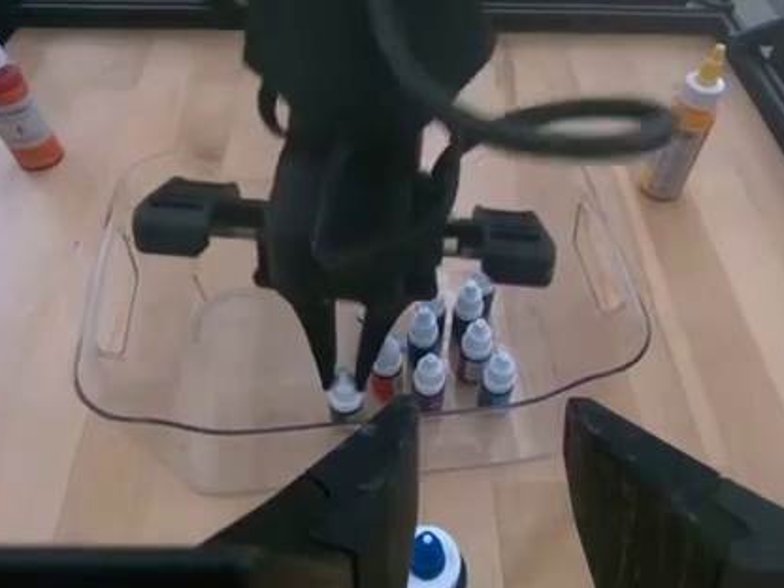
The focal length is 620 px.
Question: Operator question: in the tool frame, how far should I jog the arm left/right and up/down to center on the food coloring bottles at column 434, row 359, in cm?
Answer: left 0.9 and down 7.5

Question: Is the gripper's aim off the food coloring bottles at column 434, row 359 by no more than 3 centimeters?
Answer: No

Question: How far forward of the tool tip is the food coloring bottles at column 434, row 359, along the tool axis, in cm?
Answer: 22.3

